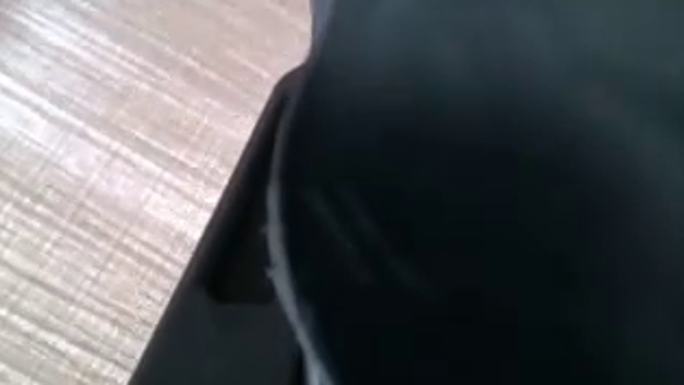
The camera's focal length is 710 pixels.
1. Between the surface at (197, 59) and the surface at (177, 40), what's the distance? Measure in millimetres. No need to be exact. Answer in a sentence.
The distance is about 9 mm.
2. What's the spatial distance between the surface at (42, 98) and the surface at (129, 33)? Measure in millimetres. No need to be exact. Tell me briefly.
~34 mm
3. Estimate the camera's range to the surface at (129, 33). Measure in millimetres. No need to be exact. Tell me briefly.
Depth: 231 mm.
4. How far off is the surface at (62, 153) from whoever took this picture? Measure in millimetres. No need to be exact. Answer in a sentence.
Its depth is about 220 mm.
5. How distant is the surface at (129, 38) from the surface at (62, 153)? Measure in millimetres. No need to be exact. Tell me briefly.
Straight line: 43 mm.
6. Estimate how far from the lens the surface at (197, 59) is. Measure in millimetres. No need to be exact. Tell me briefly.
234 mm from the camera.
